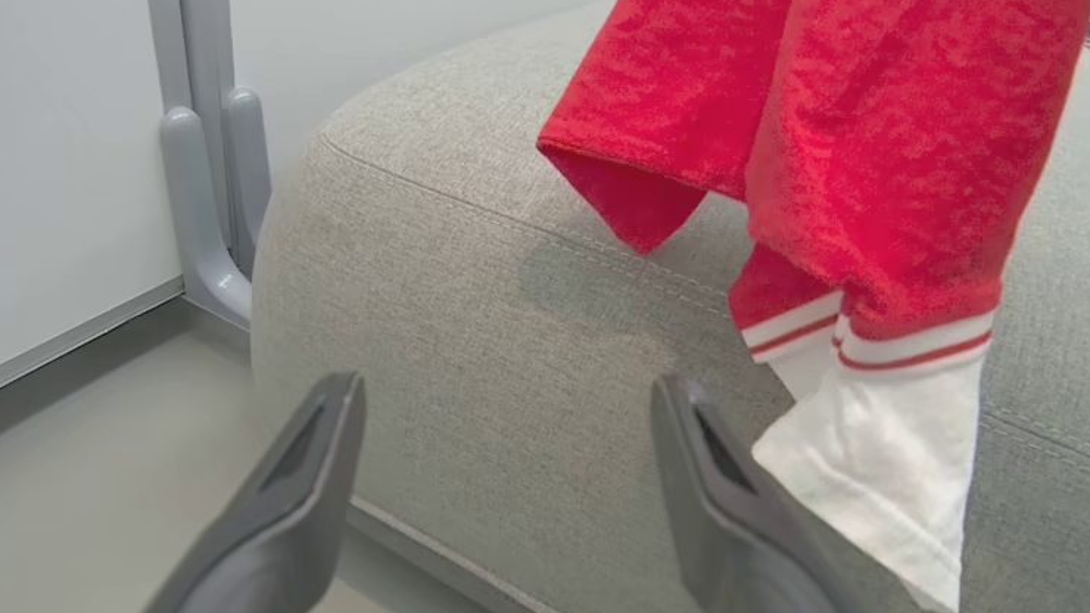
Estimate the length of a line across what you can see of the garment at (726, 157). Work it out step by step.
Real size ≈ 15.3 cm
Opposite edges: (551, 117), (1015, 225)
Size in pixels = sqrt((1015 - 551)^2 + (225 - 117)^2) = 476 px
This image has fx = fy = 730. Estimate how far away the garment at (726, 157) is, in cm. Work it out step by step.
Depth = focal length * real size / size in pixels = 730 * 15.3 / 476 = 23.5 cm
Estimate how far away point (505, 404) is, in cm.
33.8
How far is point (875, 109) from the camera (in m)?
0.212
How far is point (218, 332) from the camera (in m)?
0.694
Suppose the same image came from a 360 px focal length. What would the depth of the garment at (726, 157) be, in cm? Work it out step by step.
Depth = focal length * real size / size in pixels = 360 * 15.3 / 476 = 11.6 cm
